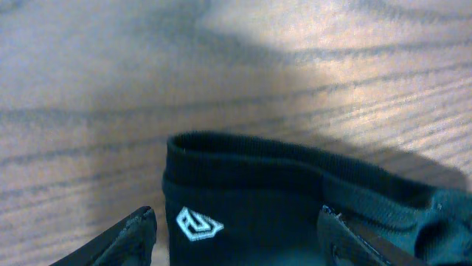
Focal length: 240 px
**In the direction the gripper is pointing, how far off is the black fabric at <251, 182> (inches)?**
That'd be 0.5 in.

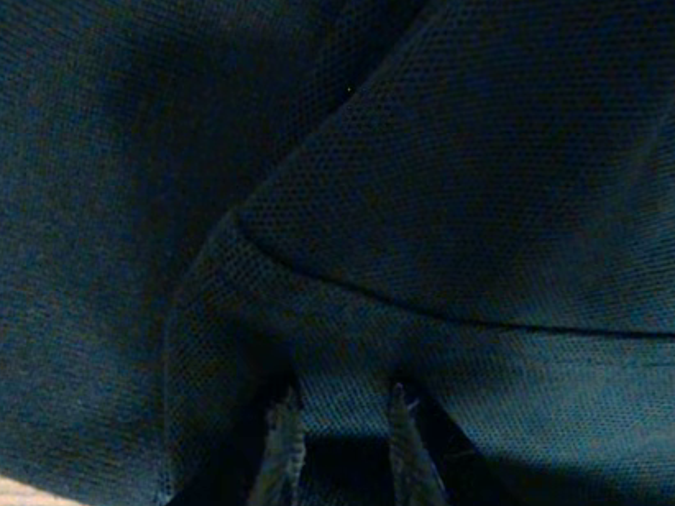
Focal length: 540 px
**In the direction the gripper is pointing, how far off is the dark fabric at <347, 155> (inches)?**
That'd be 0.5 in.

